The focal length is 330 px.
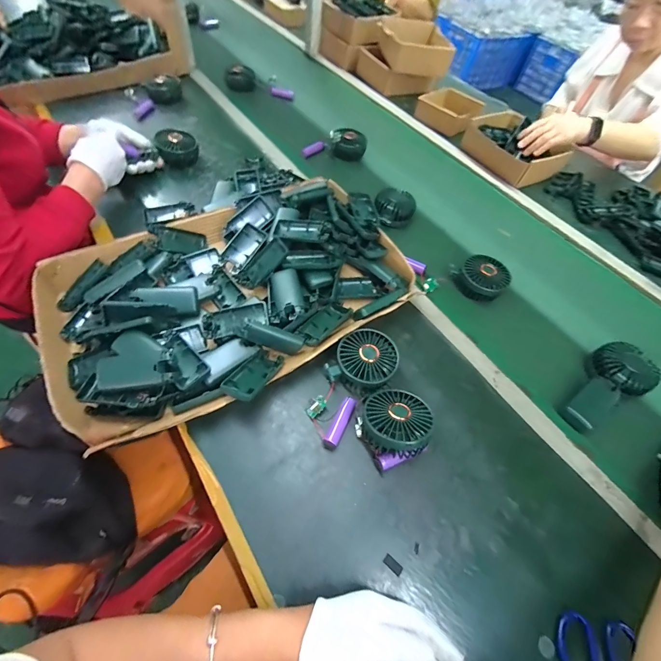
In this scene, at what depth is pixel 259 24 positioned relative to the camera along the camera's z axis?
4.121 feet

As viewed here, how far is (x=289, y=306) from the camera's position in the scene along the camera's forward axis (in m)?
0.494

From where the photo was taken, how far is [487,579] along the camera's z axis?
0.366m

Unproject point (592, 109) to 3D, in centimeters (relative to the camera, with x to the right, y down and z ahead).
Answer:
(79.1, -66.6, 99.5)

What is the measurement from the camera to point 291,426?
0.446m

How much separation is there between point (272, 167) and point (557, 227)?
0.649 m

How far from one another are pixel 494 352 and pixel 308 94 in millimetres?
1172

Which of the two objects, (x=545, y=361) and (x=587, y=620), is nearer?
(x=587, y=620)

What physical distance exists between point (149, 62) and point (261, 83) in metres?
0.290

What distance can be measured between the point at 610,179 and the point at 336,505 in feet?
3.730

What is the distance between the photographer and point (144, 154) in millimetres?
678

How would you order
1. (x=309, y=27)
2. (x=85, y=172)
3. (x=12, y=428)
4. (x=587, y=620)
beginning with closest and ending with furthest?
1. (x=587, y=620)
2. (x=12, y=428)
3. (x=85, y=172)
4. (x=309, y=27)

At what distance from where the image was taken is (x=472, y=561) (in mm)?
373

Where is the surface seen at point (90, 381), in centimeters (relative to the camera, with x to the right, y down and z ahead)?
(-29.8, 6.4, 41.0)

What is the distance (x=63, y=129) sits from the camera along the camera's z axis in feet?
2.148

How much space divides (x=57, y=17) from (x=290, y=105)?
0.610 m

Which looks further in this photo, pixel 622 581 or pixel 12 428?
pixel 12 428

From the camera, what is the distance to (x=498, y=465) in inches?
17.31

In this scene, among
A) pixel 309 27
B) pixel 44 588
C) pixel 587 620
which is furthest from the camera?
pixel 309 27

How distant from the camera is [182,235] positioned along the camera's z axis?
56.8 centimetres

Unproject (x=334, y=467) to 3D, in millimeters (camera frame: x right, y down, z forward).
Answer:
(5, 174, 420)

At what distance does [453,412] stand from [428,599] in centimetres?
21.7

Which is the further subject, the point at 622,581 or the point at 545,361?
the point at 545,361
